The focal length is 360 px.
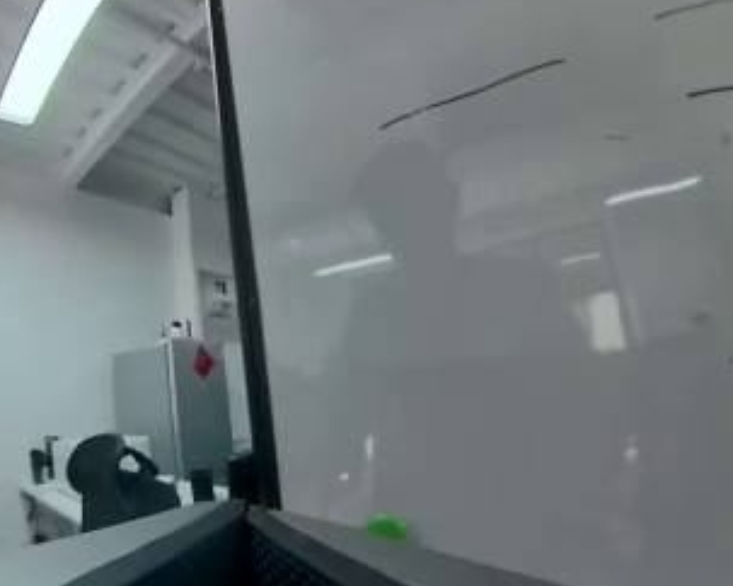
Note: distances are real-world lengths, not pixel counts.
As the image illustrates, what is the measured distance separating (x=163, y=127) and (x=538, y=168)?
109.85 inches

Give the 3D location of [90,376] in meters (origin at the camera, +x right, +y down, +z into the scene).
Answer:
(-1.828, 0.570, 1.957)

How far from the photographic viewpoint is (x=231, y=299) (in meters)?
3.13

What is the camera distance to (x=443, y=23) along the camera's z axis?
251 mm

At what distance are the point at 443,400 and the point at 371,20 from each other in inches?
11.55

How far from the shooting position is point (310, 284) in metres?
0.26

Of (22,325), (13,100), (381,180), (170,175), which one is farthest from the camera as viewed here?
(170,175)

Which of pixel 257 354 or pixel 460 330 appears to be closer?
pixel 460 330

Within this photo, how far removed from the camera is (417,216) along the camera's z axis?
0.787 feet

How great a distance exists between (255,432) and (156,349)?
2075 mm

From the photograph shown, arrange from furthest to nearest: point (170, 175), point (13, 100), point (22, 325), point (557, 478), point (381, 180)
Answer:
point (170, 175) → point (22, 325) → point (13, 100) → point (381, 180) → point (557, 478)

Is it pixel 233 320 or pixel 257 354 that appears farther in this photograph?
pixel 233 320

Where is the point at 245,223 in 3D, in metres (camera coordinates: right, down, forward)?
(-0.097, -0.058, 0.287)

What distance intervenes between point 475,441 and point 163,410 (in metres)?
2.18

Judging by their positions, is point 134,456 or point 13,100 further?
point 13,100

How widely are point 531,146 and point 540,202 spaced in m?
0.04

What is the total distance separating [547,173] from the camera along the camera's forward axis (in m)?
0.22

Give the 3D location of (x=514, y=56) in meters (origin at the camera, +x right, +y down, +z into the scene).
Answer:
(0.106, -0.155, 0.231)

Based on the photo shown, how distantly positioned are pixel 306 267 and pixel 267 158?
10.6cm

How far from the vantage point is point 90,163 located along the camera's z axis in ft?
6.53

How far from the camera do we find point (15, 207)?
5.610 feet

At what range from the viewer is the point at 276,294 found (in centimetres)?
26.7

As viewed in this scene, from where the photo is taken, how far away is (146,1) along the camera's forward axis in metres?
1.34
